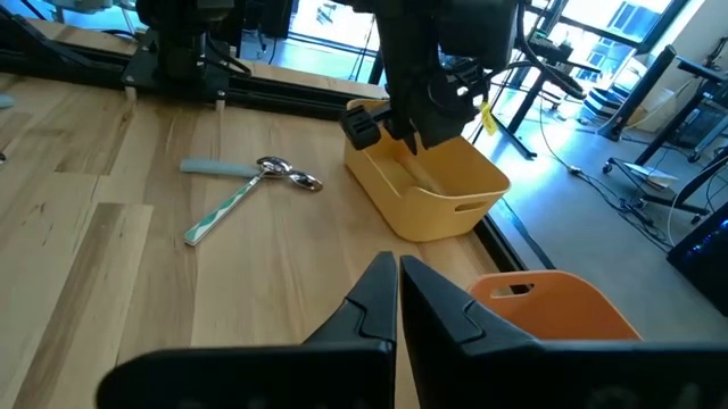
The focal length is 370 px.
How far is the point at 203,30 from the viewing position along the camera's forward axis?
46.1cm

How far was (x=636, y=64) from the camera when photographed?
4213 millimetres

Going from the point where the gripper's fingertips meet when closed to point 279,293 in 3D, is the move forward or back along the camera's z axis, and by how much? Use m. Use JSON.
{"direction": "forward", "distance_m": 0.206}

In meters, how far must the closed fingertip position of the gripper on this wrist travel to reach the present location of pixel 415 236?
0.31

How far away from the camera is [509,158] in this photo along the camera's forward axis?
2887mm

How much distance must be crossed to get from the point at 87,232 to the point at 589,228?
267.1 cm

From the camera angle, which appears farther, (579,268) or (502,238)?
(579,268)

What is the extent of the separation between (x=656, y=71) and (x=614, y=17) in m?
0.82

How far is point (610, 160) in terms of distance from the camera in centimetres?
322.2

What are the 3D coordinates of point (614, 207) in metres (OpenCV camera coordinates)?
(1.827, 0.022, 2.741)

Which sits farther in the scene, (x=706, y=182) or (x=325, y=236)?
(x=706, y=182)

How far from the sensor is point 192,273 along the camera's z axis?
30.5 cm

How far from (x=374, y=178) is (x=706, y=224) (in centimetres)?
271.9

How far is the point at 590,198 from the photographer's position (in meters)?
2.74

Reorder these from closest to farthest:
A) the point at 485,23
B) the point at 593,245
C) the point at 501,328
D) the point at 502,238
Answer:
the point at 501,328
the point at 485,23
the point at 502,238
the point at 593,245

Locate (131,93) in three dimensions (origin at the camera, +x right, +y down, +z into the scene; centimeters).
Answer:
(-30.1, -13.9, 45.9)

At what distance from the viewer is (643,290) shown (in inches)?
79.67

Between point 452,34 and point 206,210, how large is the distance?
0.29m

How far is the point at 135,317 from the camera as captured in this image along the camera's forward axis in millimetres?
263

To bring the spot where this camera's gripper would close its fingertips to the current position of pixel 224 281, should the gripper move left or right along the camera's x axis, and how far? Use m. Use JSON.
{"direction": "left", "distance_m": 0.134}

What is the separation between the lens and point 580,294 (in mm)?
322

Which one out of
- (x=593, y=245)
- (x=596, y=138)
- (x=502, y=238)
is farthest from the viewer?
(x=596, y=138)

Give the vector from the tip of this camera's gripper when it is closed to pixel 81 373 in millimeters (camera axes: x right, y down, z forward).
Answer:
(-191, 87, 118)

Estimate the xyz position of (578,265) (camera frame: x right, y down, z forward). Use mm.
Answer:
(1153, 339, 2038)

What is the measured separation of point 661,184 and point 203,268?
3.53 m

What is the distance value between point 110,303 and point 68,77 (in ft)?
1.15

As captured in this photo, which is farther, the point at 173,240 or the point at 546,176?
the point at 546,176
